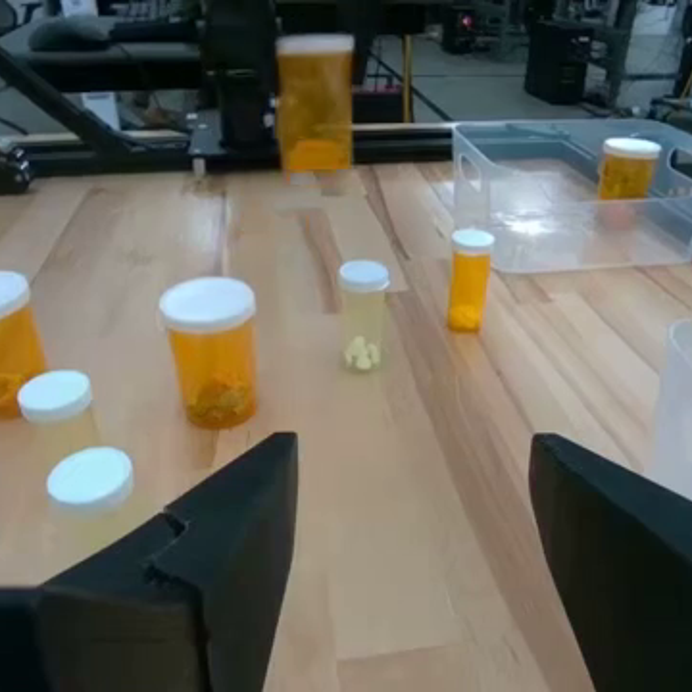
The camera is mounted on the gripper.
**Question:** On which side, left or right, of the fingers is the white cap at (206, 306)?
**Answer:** From what I can see, left.

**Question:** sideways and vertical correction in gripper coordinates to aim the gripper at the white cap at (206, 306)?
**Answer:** Move the gripper 87 mm left and 31 mm down.

